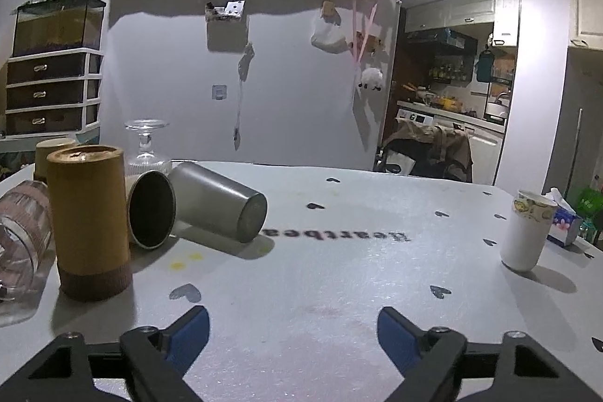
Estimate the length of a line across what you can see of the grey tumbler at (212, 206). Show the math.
Physical size: about 6.5 cm
Edge pixels: (203, 228), (226, 177)
Size in pixels = sqrt((226 - 203)^2 + (228 - 177)^2) = 56 px
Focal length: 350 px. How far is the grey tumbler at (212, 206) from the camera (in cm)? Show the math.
Distance = focal length * physical size / size in pixels = 350 * 6.5 / 56 = 40.6 cm
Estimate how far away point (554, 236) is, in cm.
51.8
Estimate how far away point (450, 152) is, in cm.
143.6
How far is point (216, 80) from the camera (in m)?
1.204
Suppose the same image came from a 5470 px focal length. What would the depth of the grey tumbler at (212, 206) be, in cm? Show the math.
Distance = focal length * physical size / size in pixels = 5470 * 6.5 / 56 = 634.9 cm
